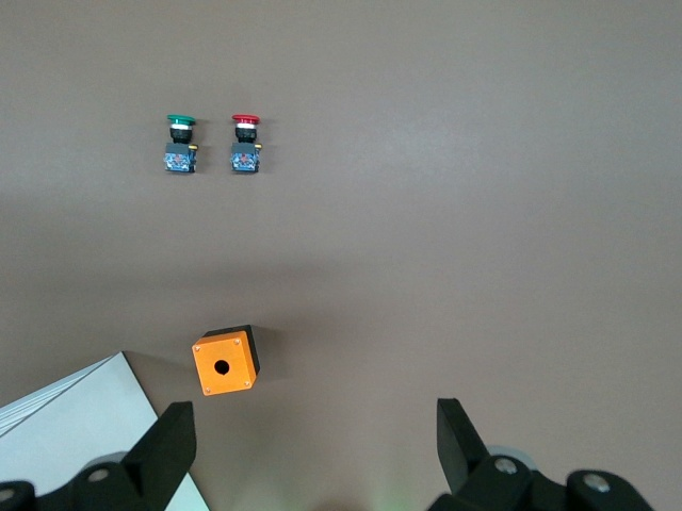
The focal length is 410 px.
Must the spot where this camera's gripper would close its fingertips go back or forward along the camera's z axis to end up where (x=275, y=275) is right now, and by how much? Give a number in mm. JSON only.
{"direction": "forward", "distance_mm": 468}

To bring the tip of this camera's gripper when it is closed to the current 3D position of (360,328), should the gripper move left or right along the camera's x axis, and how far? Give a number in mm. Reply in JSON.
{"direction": "right", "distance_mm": 38}

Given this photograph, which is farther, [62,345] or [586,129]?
[62,345]

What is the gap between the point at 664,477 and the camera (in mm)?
676

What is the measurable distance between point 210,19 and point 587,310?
707 millimetres

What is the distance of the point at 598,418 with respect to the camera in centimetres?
66.2

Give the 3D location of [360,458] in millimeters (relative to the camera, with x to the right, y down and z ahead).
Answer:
(29, 333, 678)

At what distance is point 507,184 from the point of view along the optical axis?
23.92 inches

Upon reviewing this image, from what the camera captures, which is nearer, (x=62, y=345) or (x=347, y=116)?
(x=347, y=116)

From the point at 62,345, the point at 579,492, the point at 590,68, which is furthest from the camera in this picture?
the point at 62,345

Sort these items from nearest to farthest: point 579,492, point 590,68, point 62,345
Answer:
point 579,492
point 590,68
point 62,345

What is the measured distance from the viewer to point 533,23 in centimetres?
57.3

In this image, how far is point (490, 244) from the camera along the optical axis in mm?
621

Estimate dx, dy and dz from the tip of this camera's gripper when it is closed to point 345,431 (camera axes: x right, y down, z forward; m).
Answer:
(0.015, 0.225, 0.507)

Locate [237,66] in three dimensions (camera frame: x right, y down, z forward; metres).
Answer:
(-0.152, -0.273, 0.586)

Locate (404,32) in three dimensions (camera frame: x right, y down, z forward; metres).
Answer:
(0.086, -0.317, 0.576)

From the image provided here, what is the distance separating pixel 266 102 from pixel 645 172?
0.565 meters

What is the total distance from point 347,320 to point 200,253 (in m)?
0.248

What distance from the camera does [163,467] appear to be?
0.124 meters

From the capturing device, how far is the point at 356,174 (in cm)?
60.7

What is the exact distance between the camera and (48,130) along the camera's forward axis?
600 millimetres

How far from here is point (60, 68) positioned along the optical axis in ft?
1.925

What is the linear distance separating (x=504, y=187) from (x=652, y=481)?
1.811 ft

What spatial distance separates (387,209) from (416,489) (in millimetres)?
469

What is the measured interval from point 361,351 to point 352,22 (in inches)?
19.08

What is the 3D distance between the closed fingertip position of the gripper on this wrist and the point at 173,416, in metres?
0.055
